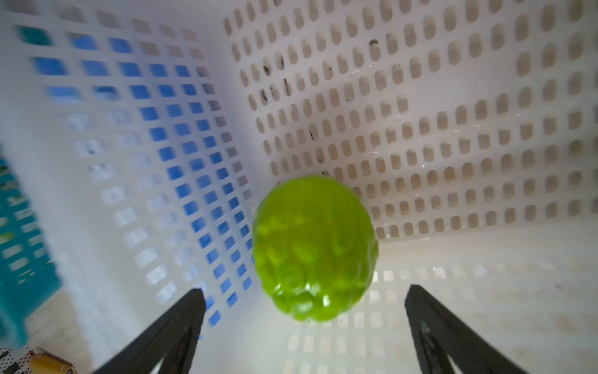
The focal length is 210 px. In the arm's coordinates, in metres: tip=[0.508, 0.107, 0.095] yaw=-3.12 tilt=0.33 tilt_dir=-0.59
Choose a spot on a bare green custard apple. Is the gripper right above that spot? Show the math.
Bare green custard apple: pixel (312, 249)
Going straight down, the gripper lands at: (306, 291)
Error right in the picture: about 0.002 m
Error up in the picture: about 0.020 m
Picture right, in the arm's axes = (cos(yaw), sin(yaw)) = (cos(-3.12), sin(-3.12)) = (-1.000, -0.022)
Picture up, in the arm's axes = (-sin(yaw), cos(yaw)) = (0.022, -1.000)
Move = error right * picture right + error up * picture up = 0.002 * (-1.000, -0.022) + 0.020 * (0.022, -1.000) = (-0.002, -0.020) m
Goal = tip + move = (0.508, 0.107) + (-0.002, -0.020) = (0.506, 0.087) m
Distance to move = sqrt((-0.002)^2 + (-0.020)^2) = 0.02010 m
Lined up (within 0.02 m)? 0.02010 >= 0.02, so no
